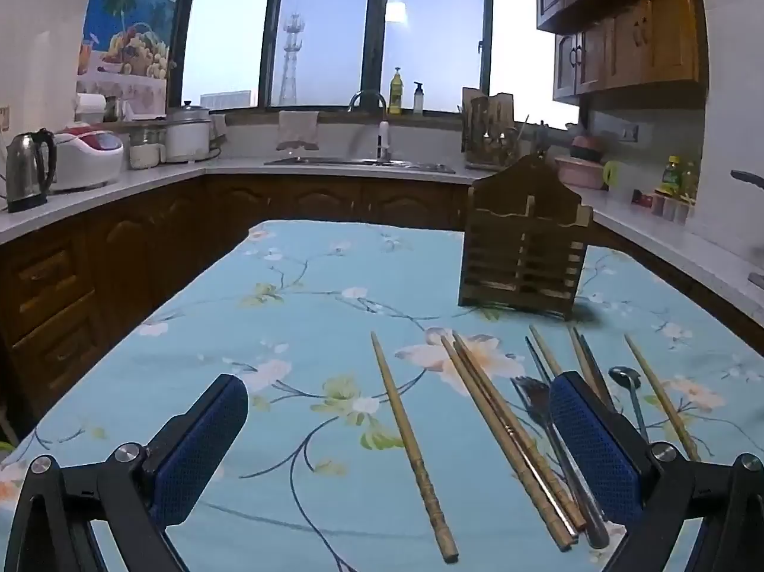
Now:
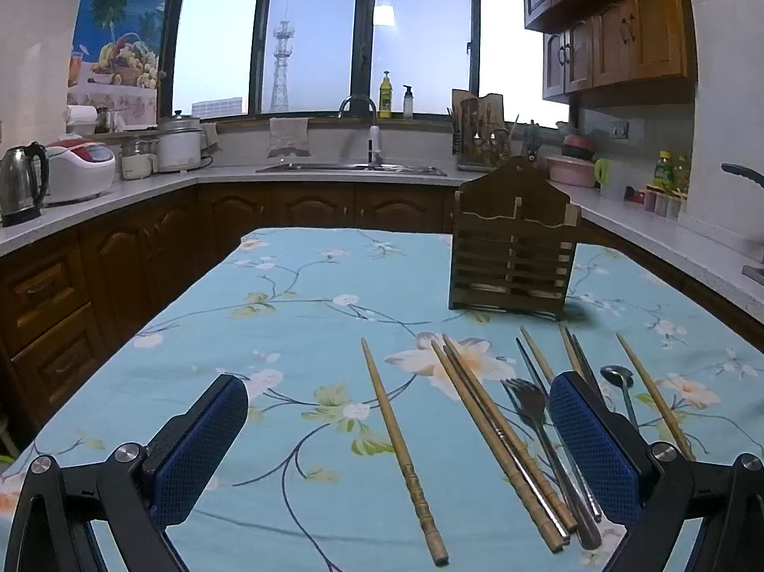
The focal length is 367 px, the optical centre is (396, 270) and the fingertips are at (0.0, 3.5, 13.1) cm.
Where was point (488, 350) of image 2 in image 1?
[497, 347]
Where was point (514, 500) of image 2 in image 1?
[524, 497]
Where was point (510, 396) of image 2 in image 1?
[519, 393]
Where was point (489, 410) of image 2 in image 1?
[499, 407]
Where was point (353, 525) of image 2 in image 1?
[362, 520]
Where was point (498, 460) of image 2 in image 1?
[507, 457]
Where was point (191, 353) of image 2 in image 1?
[197, 342]
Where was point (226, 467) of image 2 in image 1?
[232, 459]
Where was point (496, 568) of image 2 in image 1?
[506, 565]
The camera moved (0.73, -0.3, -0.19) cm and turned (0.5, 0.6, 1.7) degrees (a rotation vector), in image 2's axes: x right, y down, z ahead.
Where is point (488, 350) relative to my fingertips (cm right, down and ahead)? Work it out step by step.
Match in image 1: (497, 347)
Lens distortion: small
With the camera's turn undone = (497, 347) rotated by (-0.5, -0.6, -1.7) degrees = (495, 347)
Shift in x = 495 - 488 = 7 px, too small to triangulate
Estimated depth: about 34.4 cm
Right of the camera: about 9.0 cm
Down from the camera: about 7.8 cm
From the fingertips = (right, down, depth) - fingertips = (9.0, 7.8, 34.4) - (0.0, 3.5, 13.1) = (9.0, 4.3, 21.3) cm
Between the fingers? no
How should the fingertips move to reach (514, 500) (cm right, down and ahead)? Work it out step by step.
Match in image 1: (524, 497)
Lens distortion: too large to triangulate
Estimated depth: about 18.1 cm
Right of the camera: about 7.2 cm
Down from the camera: about 13.8 cm
From the fingertips = (right, down, depth) - fingertips = (7.2, 13.8, 18.1) - (0.0, 3.5, 13.1) = (7.2, 10.3, 5.0) cm
Between the fingers? no
